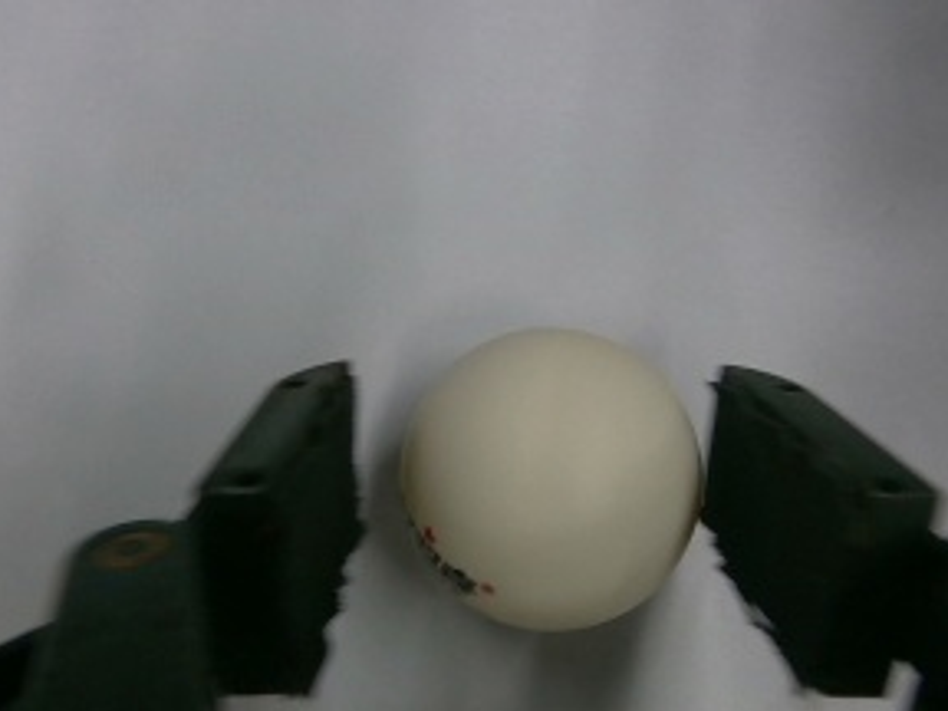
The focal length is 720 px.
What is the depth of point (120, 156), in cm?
12.4
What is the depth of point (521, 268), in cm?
12.3
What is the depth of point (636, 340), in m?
0.122
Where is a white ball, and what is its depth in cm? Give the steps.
Pixel: (551, 449)
Opposite edges: (551, 330), (551, 630)
Size in the image = 630 - 330 = 300 px
Real size ~ 3.6 cm
Depth = focal length * real size / size in the image = 720 * 3.6 / 300 = 8.6 cm
